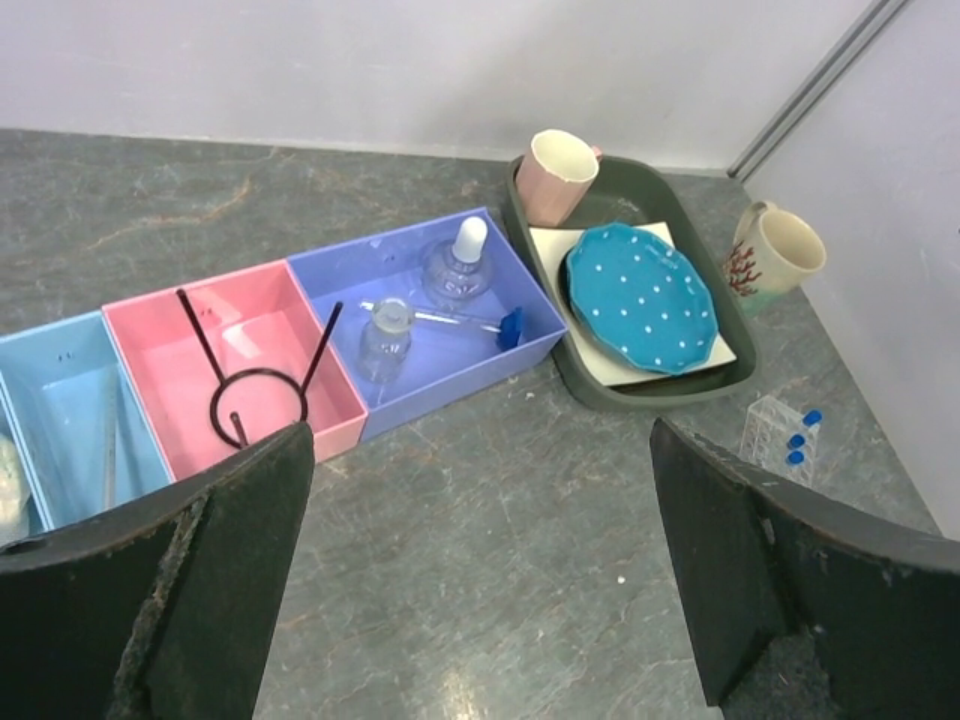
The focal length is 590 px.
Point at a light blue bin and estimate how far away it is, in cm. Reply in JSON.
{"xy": [60, 405], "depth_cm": 47.3}
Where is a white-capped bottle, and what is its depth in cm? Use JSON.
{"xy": [455, 269], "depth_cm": 60.1}
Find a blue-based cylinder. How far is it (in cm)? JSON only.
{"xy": [509, 326], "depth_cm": 60.8}
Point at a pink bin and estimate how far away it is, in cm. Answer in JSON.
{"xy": [270, 308], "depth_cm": 56.9}
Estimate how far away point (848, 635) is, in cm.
6.9
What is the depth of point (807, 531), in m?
0.079
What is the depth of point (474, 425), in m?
0.590
